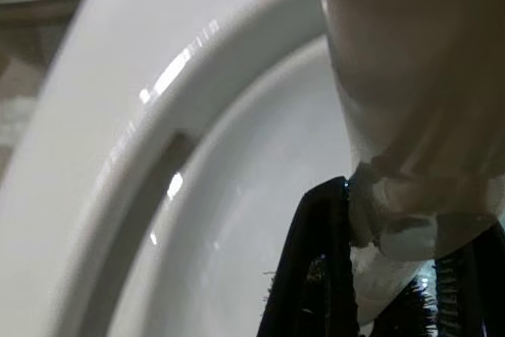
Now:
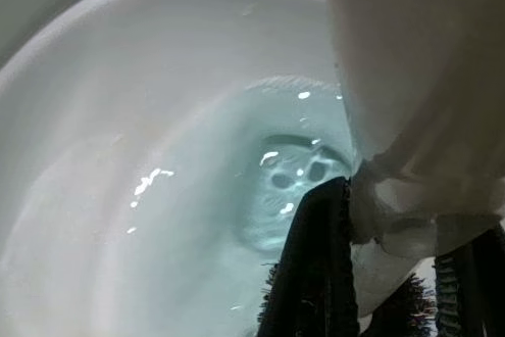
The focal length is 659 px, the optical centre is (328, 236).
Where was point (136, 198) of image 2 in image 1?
hidden
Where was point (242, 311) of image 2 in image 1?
out of view
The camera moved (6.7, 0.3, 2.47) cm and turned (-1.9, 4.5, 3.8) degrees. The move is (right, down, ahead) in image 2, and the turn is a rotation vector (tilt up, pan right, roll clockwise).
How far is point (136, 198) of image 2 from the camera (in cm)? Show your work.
Same point in image 1: hidden, so can't triangulate
Depth by eye ~ 36.2 cm
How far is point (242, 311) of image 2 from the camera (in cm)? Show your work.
Same point in image 1: out of view, so can't triangulate
Depth by eye ~ 38.9 cm
